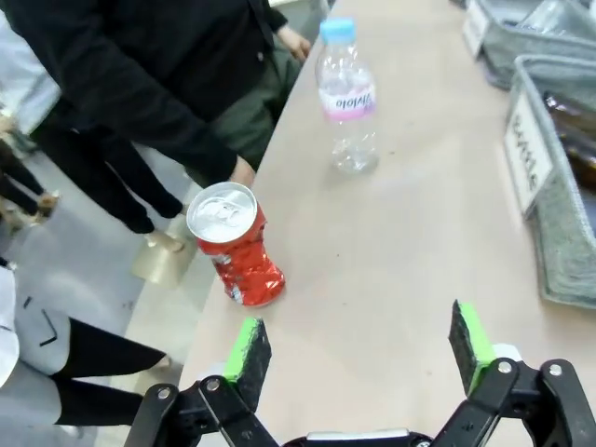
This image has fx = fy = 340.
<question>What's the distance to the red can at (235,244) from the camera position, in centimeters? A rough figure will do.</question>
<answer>Estimated at 23 centimeters.</answer>
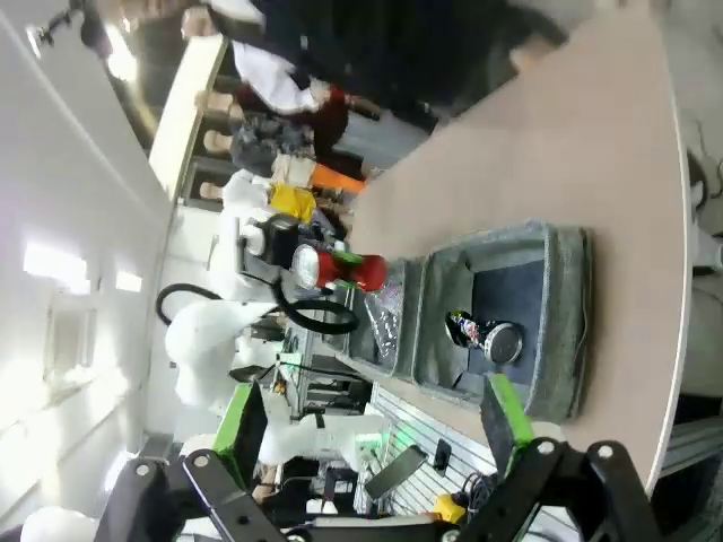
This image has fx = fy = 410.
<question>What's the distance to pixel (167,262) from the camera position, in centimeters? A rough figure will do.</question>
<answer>Estimated at 586 centimeters.</answer>
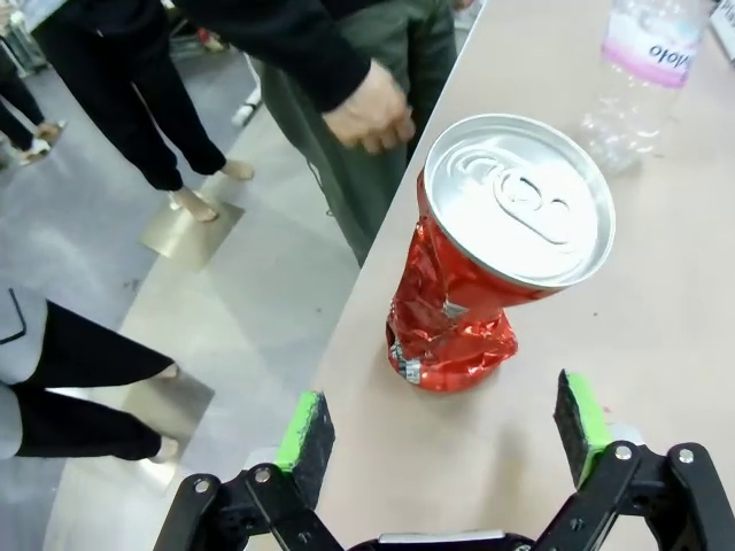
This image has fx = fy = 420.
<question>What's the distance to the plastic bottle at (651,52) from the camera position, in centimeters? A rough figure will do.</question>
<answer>Estimated at 16 centimeters.</answer>
